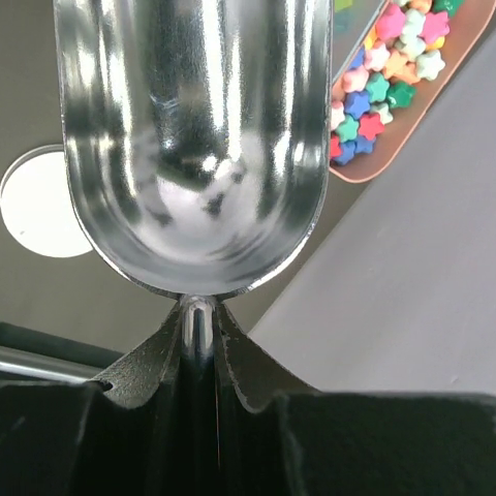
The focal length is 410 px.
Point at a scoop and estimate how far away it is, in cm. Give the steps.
Position in the image: (195, 100)
Edges: (65, 149), (328, 149)
Size in pixels = 328 − 65 = 263 px
Actual size ≈ 6.4 cm
Distance from the camera = focal length × actual size / size in pixels = 410 × 6.4 / 263 = 10.0 cm
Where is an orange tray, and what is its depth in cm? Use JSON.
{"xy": [469, 23], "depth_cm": 32.2}
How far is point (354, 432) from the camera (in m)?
0.032
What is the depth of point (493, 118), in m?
0.406
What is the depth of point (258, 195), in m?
0.100
